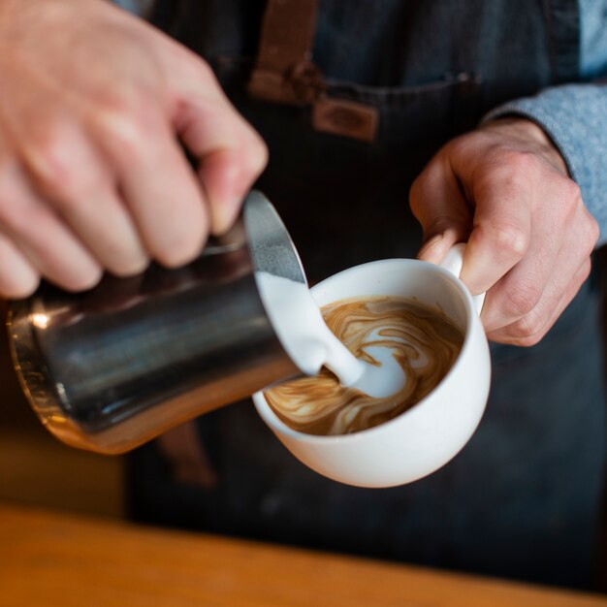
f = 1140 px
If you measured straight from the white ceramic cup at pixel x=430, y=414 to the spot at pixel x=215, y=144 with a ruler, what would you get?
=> Measured point to point, the white ceramic cup at pixel x=430, y=414 and the spot at pixel x=215, y=144 are 13 cm apart.
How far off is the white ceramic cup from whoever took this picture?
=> The camera sees the white ceramic cup at a depth of 42 cm.
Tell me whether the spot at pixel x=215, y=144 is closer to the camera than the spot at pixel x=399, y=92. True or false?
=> True
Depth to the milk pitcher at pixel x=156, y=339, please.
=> The distance from the camera to the milk pitcher at pixel x=156, y=339 comes out to 41 cm.
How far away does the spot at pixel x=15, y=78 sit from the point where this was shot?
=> The camera is separated from the spot at pixel x=15, y=78 by 38 cm.
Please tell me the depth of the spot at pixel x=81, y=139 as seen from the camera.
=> The spot at pixel x=81, y=139 has a depth from the camera of 37 cm.
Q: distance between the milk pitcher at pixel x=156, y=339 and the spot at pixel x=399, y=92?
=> The direct distance between the milk pitcher at pixel x=156, y=339 and the spot at pixel x=399, y=92 works out to 24 cm.
